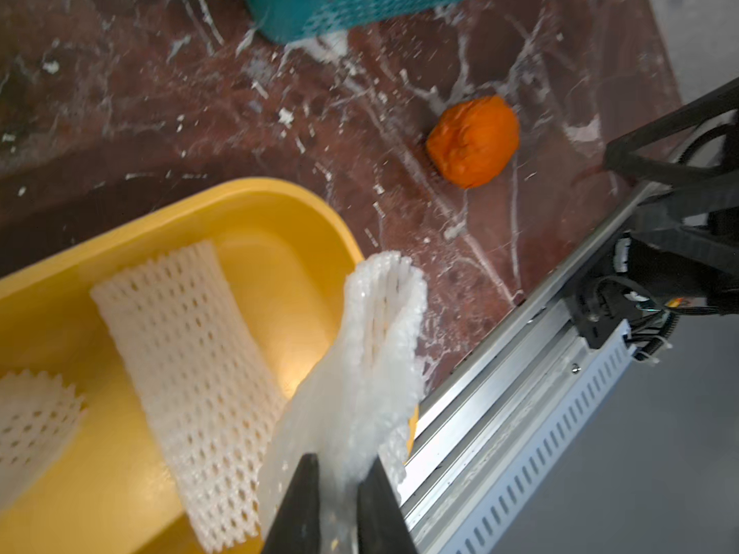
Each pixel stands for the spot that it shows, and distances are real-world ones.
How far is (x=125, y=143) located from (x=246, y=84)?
82 mm

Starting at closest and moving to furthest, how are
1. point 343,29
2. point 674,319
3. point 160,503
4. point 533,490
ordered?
point 160,503
point 343,29
point 533,490
point 674,319

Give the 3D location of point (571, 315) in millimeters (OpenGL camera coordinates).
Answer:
(195, -35, -357)

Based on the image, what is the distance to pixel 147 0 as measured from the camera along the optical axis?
190 mm

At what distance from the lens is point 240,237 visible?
0.653 feet

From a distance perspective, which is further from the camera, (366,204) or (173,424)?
(366,204)

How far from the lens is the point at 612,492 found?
1.226 ft

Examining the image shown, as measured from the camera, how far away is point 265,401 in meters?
0.173

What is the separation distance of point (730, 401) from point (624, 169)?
0.469 meters

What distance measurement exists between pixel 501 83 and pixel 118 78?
0.306 meters

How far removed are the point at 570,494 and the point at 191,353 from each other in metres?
0.364

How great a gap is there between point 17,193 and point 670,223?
1.000 feet

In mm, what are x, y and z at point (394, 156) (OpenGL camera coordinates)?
(18, 87, -269)

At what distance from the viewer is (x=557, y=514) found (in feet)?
1.092

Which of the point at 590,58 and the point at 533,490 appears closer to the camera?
the point at 533,490

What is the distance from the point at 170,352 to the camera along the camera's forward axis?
16.0 centimetres

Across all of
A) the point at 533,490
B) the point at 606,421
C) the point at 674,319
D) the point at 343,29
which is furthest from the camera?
the point at 674,319

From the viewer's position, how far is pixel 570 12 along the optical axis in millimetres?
383

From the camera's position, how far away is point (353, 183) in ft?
0.822

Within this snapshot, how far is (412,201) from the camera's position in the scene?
0.275 meters

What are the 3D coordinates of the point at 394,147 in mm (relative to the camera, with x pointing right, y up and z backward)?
(18, 94, -269)

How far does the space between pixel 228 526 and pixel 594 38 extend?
1.750ft

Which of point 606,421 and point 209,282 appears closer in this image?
point 209,282
